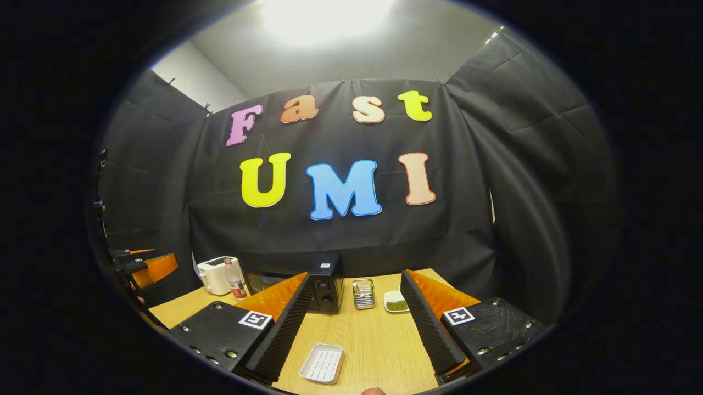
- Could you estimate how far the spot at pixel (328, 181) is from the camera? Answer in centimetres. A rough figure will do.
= 84
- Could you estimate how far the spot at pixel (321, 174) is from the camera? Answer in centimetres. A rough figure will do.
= 85
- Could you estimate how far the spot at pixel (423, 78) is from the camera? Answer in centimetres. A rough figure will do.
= 96
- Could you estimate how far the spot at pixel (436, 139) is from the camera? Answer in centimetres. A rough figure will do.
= 85
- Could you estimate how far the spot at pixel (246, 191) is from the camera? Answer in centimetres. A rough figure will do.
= 85
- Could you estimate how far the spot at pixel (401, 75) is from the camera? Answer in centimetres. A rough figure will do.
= 98
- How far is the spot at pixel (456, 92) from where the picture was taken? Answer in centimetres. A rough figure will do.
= 81
